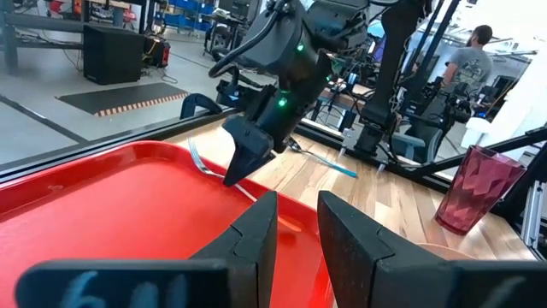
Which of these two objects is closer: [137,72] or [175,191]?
[175,191]

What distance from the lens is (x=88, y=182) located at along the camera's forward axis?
1.178 ft

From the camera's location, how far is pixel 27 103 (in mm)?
2243

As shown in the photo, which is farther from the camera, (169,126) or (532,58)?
(532,58)

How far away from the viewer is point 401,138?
1.91 metres

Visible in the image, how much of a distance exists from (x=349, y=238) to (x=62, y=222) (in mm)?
336

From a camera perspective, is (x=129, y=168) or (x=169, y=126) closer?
(x=129, y=168)

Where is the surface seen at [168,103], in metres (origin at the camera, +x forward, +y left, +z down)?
(3.158, 1.218, -0.600)

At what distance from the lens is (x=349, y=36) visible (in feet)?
1.06

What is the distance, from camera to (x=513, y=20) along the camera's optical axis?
13.234 feet

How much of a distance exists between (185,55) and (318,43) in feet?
18.90

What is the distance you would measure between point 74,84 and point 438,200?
11.319ft

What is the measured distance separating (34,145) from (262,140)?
217.5 centimetres

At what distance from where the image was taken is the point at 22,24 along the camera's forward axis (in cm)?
267.9

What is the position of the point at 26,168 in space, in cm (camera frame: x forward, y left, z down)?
(32.6, 29.7, 1.5)

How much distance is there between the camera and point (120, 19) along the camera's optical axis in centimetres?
362.3

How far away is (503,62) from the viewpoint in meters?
4.20

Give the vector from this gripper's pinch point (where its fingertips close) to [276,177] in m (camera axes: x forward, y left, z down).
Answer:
(0.414, 0.008, 0.021)

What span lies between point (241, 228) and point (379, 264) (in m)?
0.03

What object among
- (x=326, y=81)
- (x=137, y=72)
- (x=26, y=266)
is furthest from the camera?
(x=137, y=72)

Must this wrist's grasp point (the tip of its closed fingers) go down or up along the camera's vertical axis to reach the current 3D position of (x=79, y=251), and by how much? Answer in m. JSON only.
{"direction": "down", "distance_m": 0.074}

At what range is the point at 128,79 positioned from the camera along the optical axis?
3415 mm

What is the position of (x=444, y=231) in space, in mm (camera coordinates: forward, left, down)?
(523, -321, 143)

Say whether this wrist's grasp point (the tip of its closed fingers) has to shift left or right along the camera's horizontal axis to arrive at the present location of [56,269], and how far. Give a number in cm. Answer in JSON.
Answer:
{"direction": "left", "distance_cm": 3.8}

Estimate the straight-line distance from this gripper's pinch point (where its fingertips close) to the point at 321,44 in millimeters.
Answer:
261

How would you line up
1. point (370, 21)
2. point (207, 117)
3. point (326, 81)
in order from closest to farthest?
point (326, 81) → point (370, 21) → point (207, 117)

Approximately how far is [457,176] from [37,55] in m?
4.39
